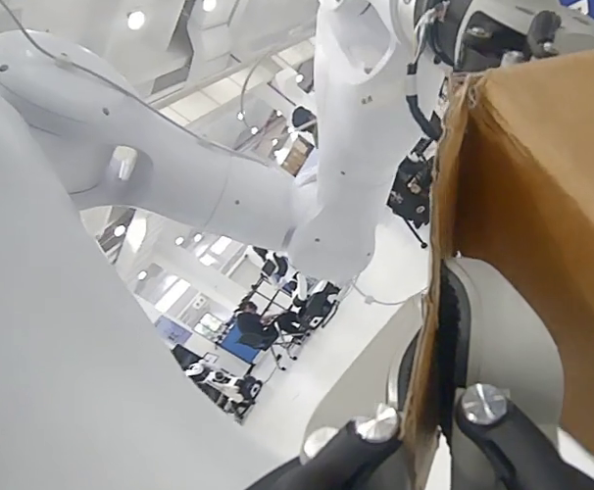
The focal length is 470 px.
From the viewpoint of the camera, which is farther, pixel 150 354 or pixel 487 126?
pixel 150 354

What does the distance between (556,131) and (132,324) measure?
0.276 metres

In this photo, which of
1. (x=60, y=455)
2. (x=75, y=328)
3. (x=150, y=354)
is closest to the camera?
(x=60, y=455)

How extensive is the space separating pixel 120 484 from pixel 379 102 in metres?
0.299

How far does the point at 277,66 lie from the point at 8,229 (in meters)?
7.090

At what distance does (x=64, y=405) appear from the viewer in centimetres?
26.0

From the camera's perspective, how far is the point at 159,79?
6476 millimetres

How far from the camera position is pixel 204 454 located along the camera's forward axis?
0.998ft

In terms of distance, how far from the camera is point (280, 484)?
0.239ft

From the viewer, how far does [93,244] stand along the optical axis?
31.7 centimetres

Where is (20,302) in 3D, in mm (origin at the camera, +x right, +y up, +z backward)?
(-135, -29, -263)

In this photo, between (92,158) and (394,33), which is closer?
(394,33)

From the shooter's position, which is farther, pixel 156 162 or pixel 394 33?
pixel 156 162

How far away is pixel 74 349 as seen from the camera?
0.275 metres

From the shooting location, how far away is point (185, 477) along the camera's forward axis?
0.285 metres

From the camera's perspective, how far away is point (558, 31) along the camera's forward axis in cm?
18.4

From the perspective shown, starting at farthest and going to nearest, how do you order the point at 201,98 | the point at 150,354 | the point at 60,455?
1. the point at 201,98
2. the point at 150,354
3. the point at 60,455

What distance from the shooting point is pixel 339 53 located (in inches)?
13.94

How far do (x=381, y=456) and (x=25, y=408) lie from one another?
0.229 m

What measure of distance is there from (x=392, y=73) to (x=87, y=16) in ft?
18.549

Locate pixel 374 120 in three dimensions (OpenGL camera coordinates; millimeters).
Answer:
(63, 98, -374)

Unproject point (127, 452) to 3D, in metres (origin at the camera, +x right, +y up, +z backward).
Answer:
(-0.092, -0.114, -0.273)

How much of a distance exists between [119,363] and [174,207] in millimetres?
231
